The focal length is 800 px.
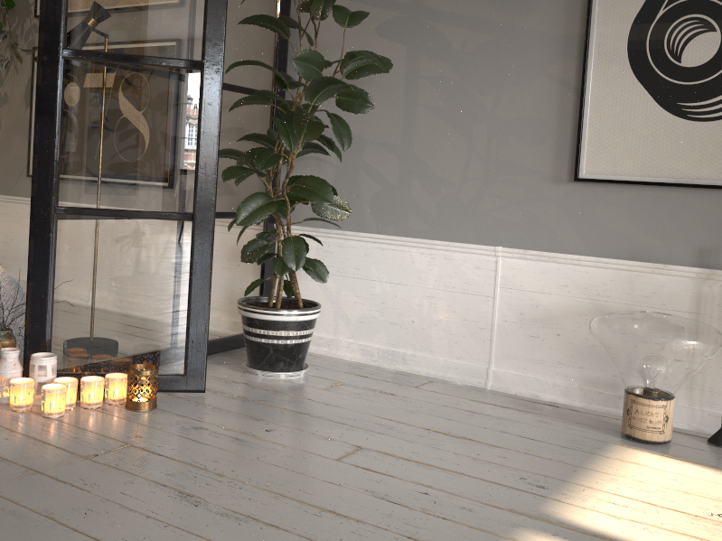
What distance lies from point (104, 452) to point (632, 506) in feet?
4.88

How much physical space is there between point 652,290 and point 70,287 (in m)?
2.15

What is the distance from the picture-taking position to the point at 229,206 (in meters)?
3.65

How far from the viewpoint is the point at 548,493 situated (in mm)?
2274

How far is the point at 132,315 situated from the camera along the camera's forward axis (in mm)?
2902

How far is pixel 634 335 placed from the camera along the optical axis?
104 inches

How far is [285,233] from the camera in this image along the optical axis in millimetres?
3413

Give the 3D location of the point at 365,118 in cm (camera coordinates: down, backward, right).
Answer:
(-70, -366, 2)

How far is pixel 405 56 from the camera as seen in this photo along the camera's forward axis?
3.53 m

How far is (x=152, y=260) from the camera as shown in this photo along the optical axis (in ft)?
9.49

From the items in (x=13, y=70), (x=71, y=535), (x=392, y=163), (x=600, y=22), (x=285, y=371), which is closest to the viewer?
(x=71, y=535)

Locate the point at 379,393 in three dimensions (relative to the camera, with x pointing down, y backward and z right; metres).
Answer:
(0.49, -3.22, 0.07)

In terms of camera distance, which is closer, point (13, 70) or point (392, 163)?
point (392, 163)

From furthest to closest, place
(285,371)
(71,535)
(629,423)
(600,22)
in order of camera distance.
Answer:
(285,371)
(600,22)
(629,423)
(71,535)

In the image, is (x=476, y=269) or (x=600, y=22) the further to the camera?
(x=476, y=269)

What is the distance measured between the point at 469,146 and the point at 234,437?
63.3 inches

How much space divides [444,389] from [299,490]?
1284 mm

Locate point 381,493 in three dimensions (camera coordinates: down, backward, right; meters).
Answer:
(0.60, -2.19, 0.05)

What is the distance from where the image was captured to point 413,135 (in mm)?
3538

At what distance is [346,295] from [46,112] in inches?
63.2

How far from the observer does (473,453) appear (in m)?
2.57

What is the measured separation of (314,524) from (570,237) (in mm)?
1726

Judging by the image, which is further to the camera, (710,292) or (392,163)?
(392,163)
